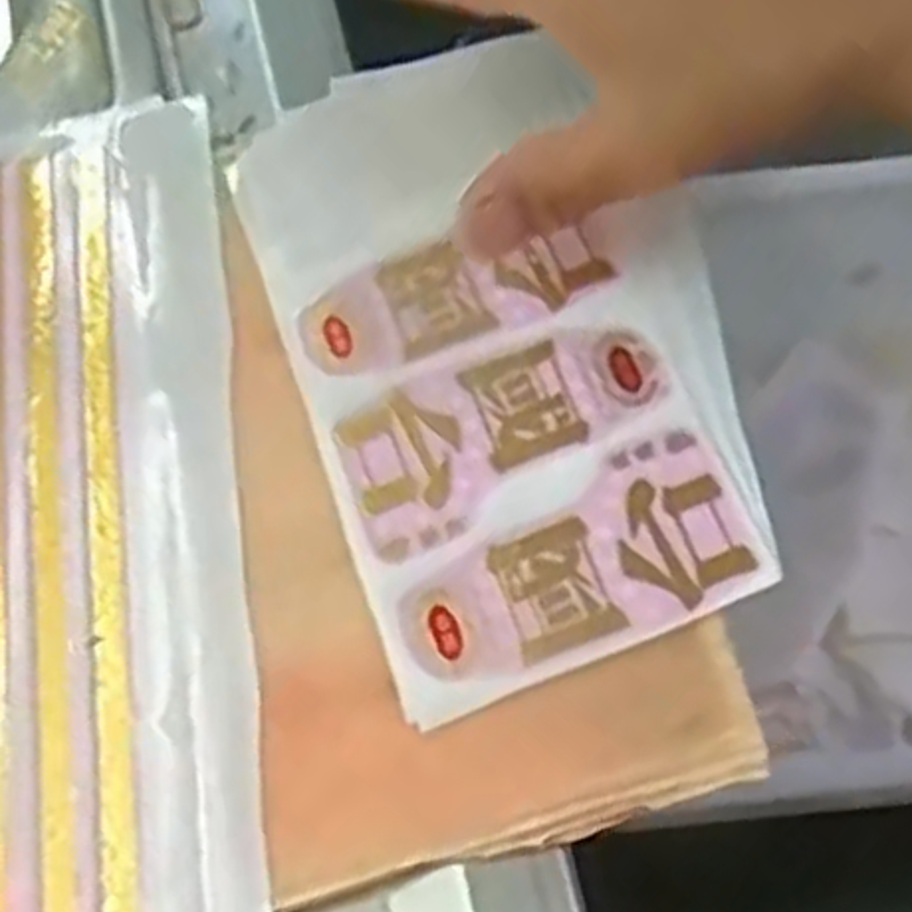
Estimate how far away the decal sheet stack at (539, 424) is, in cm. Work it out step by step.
Edge pixels: (401, 66), (599, 661)
Real size: about 16.9 cm
Size in pixels = sqrt((599 - 401)^2 + (661 - 66)^2) = 627 px
Focal length: about 1270 px
Distance = focal length * real size / size in pixels = 1270 * 16.9 / 627 = 34.2 cm
